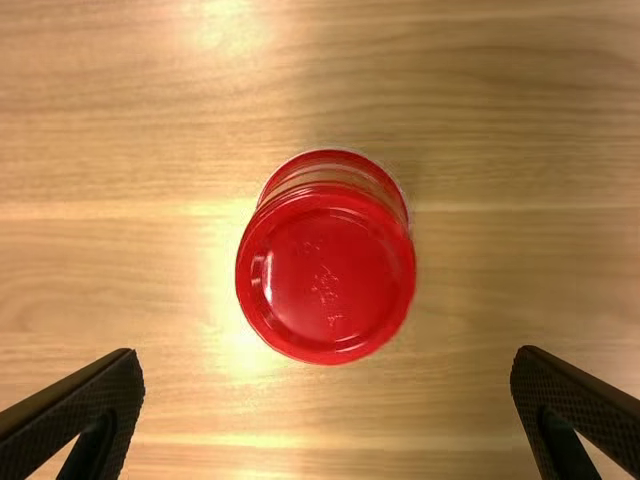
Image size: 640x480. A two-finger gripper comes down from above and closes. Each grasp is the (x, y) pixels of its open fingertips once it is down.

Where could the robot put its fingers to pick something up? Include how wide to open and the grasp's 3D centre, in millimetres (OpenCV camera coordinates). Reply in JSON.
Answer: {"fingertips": [[225, 240], [429, 263]], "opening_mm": 83, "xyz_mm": [2, 6, 158]}

